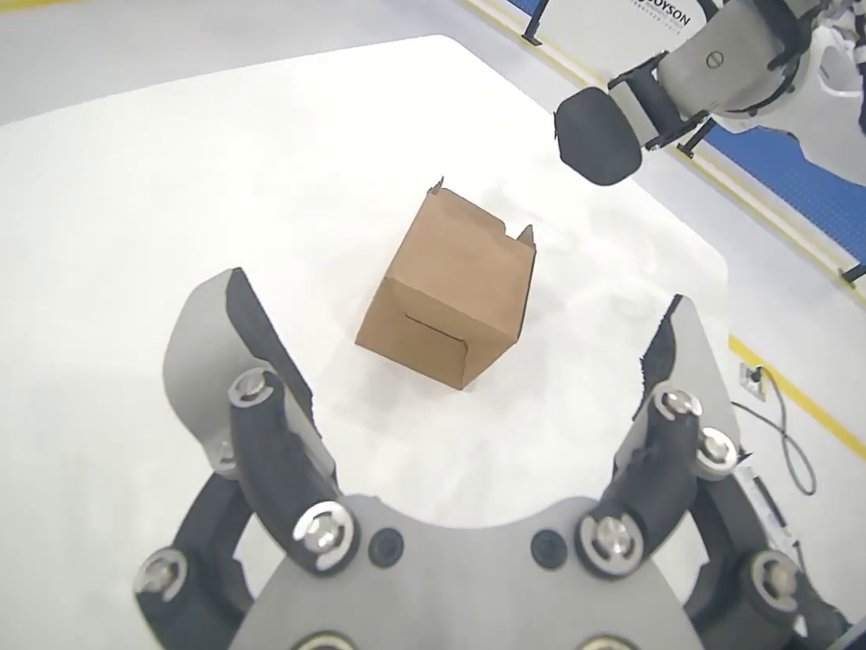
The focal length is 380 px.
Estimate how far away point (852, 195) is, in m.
2.40
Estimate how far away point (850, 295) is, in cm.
243.2
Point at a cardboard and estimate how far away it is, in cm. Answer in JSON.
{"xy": [446, 309], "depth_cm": 20.6}
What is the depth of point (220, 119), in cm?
31.1
